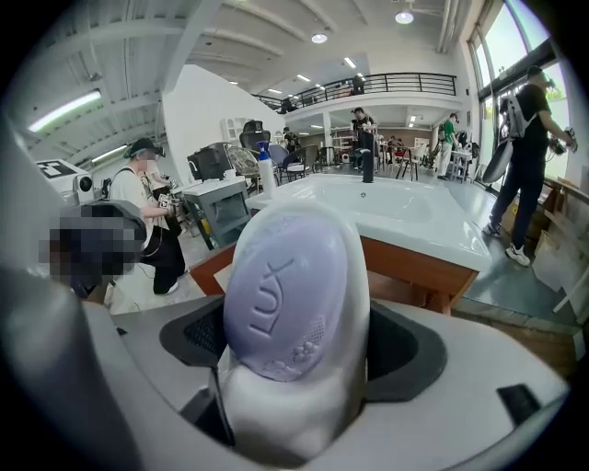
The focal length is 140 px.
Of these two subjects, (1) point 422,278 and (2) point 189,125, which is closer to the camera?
(1) point 422,278

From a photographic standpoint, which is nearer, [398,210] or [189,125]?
[398,210]

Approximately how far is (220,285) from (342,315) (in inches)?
17.40

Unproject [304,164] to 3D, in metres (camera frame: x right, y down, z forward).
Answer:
(0.106, -0.808, 1.581)

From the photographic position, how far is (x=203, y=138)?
2.55 m

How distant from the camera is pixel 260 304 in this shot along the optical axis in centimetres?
6.1

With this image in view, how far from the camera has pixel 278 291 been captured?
0.200ft

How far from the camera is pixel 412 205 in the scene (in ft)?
1.17

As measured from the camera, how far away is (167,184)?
1931mm

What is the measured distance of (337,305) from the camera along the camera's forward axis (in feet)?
0.20

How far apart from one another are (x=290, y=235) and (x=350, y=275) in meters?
0.04

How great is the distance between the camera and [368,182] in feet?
1.58

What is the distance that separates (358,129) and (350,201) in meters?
3.51

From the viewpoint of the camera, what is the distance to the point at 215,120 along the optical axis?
2.70 metres

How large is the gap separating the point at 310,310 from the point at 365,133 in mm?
554

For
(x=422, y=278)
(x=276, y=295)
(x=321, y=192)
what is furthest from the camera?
(x=321, y=192)

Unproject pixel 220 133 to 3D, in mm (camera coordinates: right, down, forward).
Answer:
(-1945, -2537, 2940)

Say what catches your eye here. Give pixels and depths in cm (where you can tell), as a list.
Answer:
- white soap dish (305,405)
- purple soap bar (285,304): 5.9 cm
